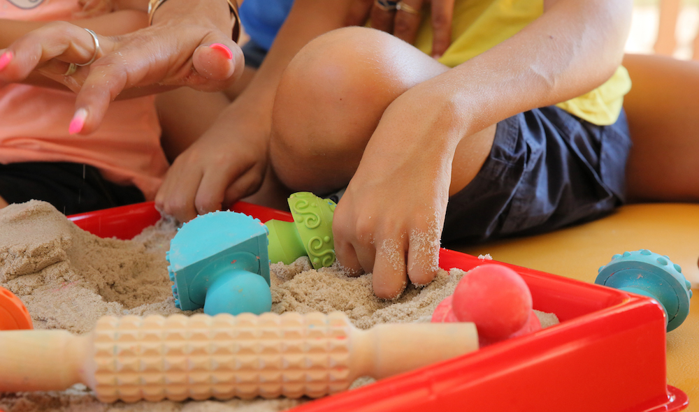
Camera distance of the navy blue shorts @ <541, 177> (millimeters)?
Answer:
about 505 millimetres
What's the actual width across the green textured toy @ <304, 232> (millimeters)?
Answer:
about 45 millimetres
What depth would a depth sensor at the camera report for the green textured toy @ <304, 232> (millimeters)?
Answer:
about 421 millimetres
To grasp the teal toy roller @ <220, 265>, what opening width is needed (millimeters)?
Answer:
about 59 millimetres
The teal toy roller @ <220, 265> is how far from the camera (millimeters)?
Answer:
about 357 millimetres
